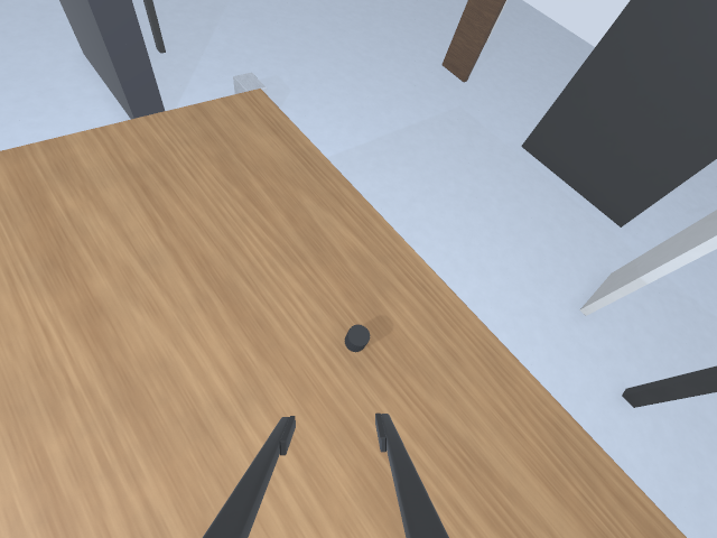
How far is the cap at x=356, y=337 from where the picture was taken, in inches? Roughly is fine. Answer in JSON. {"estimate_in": 15}
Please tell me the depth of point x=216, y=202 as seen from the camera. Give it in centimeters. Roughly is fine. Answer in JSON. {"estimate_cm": 45}
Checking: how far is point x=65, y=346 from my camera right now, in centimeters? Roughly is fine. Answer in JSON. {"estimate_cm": 33}
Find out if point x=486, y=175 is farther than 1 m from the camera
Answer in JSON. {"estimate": true}
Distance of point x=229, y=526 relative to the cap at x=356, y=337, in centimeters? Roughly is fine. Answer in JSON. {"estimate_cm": 30}
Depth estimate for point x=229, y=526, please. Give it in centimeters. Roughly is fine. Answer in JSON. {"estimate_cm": 8}
